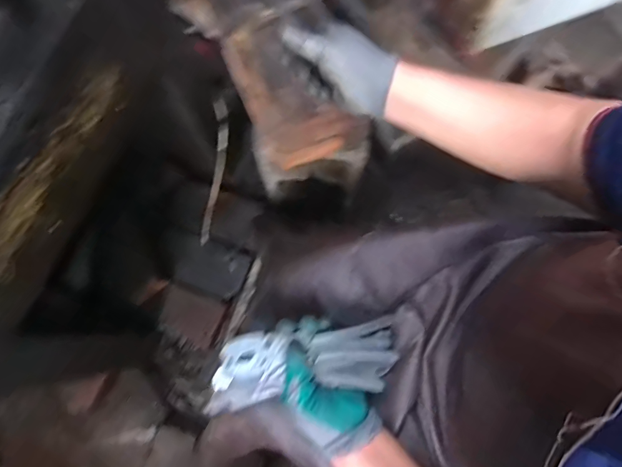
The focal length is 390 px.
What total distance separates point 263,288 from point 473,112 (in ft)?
0.974

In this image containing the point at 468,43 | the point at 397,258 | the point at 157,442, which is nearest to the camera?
the point at 397,258

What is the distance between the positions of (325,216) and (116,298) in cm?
50.3

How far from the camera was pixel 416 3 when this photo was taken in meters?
0.648

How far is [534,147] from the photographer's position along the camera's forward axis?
366 millimetres

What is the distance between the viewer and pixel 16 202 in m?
0.407

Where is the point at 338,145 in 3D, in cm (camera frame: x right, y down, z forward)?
(4.1, -13.1, 58.2)

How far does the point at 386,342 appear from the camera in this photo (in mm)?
415

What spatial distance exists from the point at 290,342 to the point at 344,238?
608 millimetres

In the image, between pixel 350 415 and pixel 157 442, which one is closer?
pixel 350 415

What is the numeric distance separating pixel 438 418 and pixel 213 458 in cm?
40.1

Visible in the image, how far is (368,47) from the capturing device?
398 millimetres

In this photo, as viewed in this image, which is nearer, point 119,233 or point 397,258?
point 397,258

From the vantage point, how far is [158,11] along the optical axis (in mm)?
822

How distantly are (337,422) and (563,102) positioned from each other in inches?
14.78

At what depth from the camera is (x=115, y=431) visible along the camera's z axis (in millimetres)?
872

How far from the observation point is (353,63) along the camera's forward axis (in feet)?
1.316

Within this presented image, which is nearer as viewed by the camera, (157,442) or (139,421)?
(157,442)

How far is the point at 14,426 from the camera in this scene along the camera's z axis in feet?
2.761

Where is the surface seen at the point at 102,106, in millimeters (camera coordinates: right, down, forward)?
(-248, -151, 462)

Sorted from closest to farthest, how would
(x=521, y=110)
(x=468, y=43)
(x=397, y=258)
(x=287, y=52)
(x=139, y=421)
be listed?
(x=521, y=110) → (x=287, y=52) → (x=397, y=258) → (x=468, y=43) → (x=139, y=421)

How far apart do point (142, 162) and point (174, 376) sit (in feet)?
1.571

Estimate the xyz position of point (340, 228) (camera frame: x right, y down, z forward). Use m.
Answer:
(0.073, -0.012, 0.978)
